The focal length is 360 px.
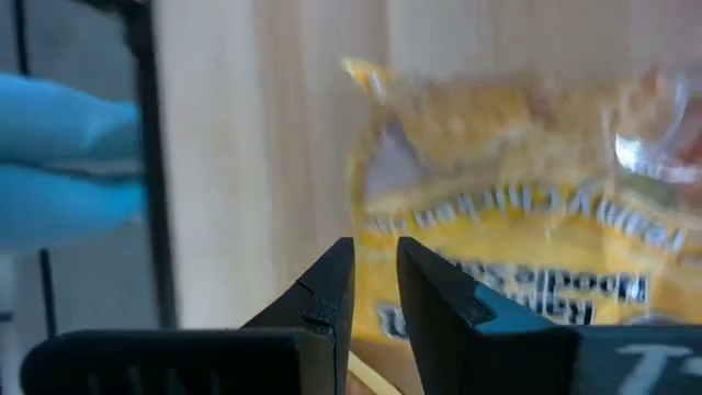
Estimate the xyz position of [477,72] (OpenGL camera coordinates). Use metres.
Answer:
(0.055, 0.051, -0.148)

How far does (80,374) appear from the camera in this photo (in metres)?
0.036

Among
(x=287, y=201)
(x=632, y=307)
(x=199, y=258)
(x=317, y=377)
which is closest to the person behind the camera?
(x=317, y=377)

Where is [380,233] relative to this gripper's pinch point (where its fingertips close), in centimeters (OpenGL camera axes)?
(0.2, 0.5, -2.6)

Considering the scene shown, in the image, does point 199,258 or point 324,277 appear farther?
point 199,258

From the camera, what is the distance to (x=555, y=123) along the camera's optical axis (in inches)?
4.77

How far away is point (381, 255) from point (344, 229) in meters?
0.042

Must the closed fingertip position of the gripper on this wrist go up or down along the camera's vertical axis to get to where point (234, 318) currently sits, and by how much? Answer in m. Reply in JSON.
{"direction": "down", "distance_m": 0.050}

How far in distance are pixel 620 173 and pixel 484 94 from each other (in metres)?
0.052

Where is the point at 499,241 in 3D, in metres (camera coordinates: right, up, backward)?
(0.053, -0.015, -0.122)

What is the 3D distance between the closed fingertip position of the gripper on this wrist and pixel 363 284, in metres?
0.030

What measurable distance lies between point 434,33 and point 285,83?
0.075 meters

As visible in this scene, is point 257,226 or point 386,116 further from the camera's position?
point 257,226

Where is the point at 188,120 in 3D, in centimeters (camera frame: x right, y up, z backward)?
(-9.0, 4.4, -20.3)

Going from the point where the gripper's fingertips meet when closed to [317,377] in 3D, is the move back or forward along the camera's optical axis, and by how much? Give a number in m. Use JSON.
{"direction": "back", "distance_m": 0.060}

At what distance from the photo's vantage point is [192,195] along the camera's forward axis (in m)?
0.204

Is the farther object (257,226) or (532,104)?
(257,226)

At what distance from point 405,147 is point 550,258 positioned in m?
0.062

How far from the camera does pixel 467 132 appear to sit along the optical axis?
0.416ft

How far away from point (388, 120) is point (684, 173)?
10.1 centimetres

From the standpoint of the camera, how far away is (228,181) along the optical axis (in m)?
0.195

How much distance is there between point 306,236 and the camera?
180mm

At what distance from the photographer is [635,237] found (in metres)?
0.112

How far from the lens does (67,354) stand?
0.035 m

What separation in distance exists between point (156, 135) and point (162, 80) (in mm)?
32

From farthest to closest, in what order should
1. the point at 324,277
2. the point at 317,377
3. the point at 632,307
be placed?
the point at 632,307 > the point at 324,277 > the point at 317,377

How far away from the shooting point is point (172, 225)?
211 millimetres
